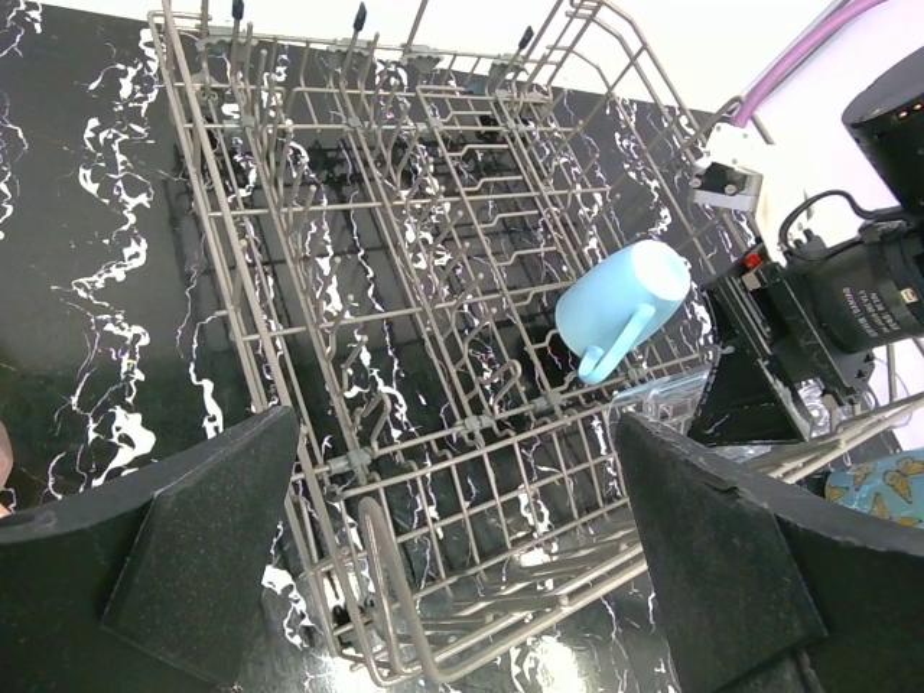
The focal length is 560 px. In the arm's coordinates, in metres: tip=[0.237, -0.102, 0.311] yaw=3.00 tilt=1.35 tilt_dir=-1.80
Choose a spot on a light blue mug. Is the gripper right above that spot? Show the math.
Light blue mug: pixel (630, 295)
Spot straight below the gripper: (298, 554)
Offset right in the picture ≈ 0.219 m
Offset up in the picture ≈ 0.200 m
Picture right, in the arm's axes = (cos(yaw), sin(yaw)) = (cos(3.00), sin(3.00)) = (-0.990, 0.141)
Picture up, in the arm's axes = (-sin(yaw), cos(yaw)) = (-0.141, -0.990)
Move = offset right · picture right + offset up · picture up = 0.219 · (-0.990, 0.141) + 0.200 · (-0.141, -0.990) = (-0.245, -0.167) m
Goal = tip + move = (0.237, -0.102) + (-0.245, -0.167) = (-0.008, -0.269) m
Distance to move = √((-0.245)² + (-0.167)²) = 0.297 m
Lined up (within 0.02 m)? 0.297 ≥ 0.02, so no
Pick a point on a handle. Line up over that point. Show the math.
Handle: pixel (598, 361)
Spot straight below the gripper: (298, 554)
Offset right in the picture ≈ 0.225 m
Offset up in the picture ≈ 0.166 m
Picture right, in the arm's axes = (cos(yaw), sin(yaw)) = (cos(3.00), sin(3.00)) = (-0.990, 0.141)
Picture up, in the arm's axes = (-sin(yaw), cos(yaw)) = (-0.141, -0.990)
Move = offset right · picture right + offset up · picture up = 0.225 · (-0.990, 0.141) + 0.166 · (-0.141, -0.990) = (-0.246, -0.133) m
Goal = tip + move = (0.237, -0.102) + (-0.246, -0.133) = (-0.009, -0.235) m
Distance to move = √((-0.246)² + (-0.133)²) = 0.280 m
Lined up before the move (within 0.02 m)? 0.280 ≥ 0.02, so no
